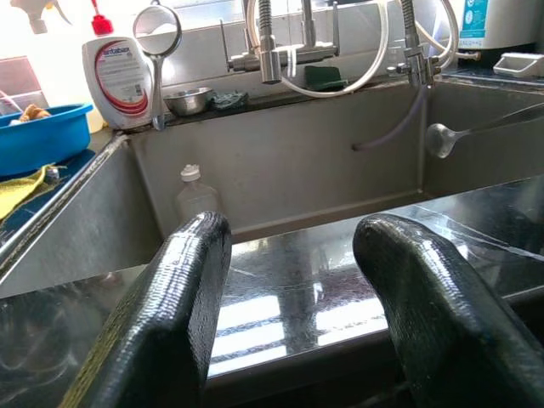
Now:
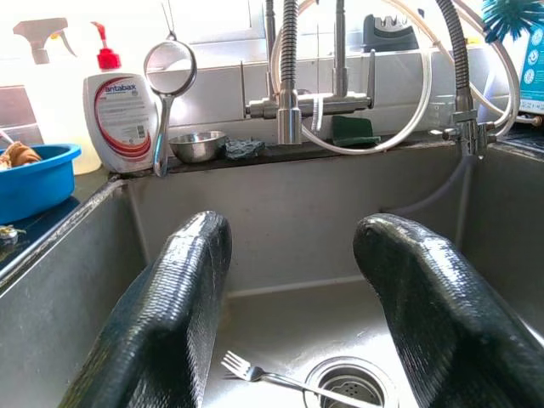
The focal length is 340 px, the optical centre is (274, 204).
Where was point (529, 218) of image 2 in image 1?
[471, 135]
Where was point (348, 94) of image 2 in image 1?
[317, 44]
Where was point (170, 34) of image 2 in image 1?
[154, 0]
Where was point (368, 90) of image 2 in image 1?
[334, 39]
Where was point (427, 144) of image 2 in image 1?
[388, 84]
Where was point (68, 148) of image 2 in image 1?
[78, 105]
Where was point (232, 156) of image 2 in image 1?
[221, 107]
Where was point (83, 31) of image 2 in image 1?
[75, 0]
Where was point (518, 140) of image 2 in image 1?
[461, 73]
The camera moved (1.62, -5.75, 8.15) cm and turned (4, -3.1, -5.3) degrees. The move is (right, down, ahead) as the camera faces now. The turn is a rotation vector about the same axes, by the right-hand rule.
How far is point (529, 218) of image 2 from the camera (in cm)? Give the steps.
In image 1: (471, 135)
Lens distortion: small
Without the rotation = (471, 135) rotated by (-4, 3.1, 5.3) degrees = (499, 177)
Disparity in y = 177 - 218 = -41 px
Pixels from centre = 177 - 204 = -27 px
Depth = (focal length * move down - pixels from centre * move ahead) / disparity = (340 * (-5.75) - (-27) * 8.15) / (-41) = (-1955 - (-220.05)) / (-41) = -1734.95 / (-41) = 42.3 cm
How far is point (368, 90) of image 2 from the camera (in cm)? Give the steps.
In image 1: (334, 39)
Lens distortion: small
Without the rotation = (334, 39) rotated by (-4, 3.1, 5.3) degrees = (365, 72)
Disparity in y = 72 - 90 = -18 px
Pixels from centre = 72 - 204 = -132 px
Depth = (focal length * move down - pixels from centre * move ahead) / disparity = (340 * (-5.75) - (-132) * 8.15) / (-18) = (-1955 - (-1075.8)) / (-18) = -879.2 / (-18) = 48.8 cm
